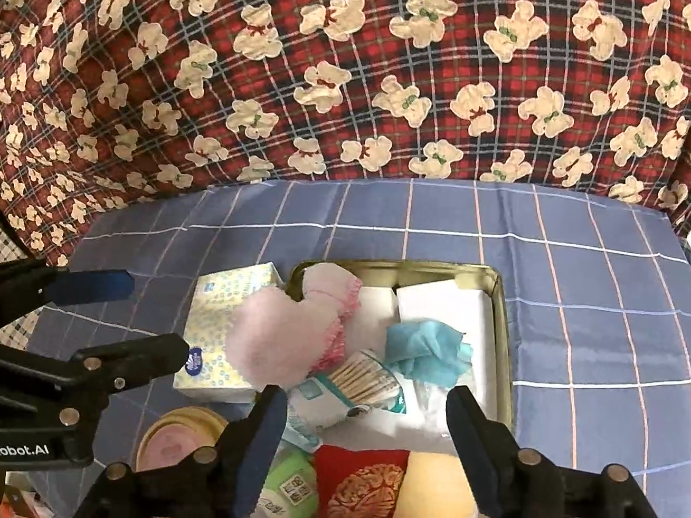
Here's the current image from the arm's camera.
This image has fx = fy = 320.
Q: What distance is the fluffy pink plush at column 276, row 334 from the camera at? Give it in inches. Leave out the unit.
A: 8.8
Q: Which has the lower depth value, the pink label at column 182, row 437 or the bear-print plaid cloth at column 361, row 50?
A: pink label
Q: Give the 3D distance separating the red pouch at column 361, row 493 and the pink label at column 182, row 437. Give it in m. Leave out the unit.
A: 0.156
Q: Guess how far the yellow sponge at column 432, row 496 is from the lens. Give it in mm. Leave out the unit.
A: 190
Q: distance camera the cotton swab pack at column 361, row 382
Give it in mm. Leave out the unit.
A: 243
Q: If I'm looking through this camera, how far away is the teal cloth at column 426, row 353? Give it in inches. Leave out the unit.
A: 9.6
